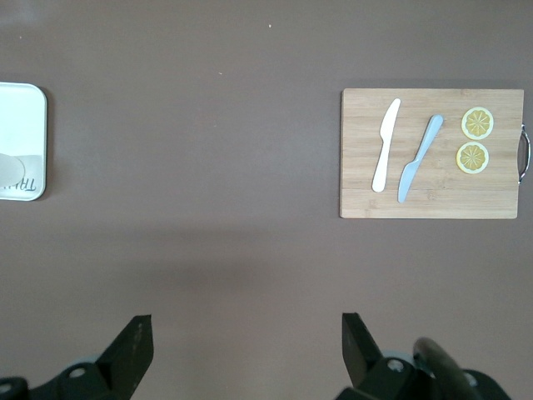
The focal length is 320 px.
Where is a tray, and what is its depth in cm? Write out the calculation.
Pixel: (22, 117)
Endpoints: (23, 83), (23, 201)
Span in the image = 201 − 83 = 118 px
Real span ≈ 22.1 cm
Depth = focal length × real span ÷ span in the image = 320 × 22.1 ÷ 118 = 59.9 cm
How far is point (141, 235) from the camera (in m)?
0.62
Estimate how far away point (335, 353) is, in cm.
62.9
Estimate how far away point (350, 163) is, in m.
0.59
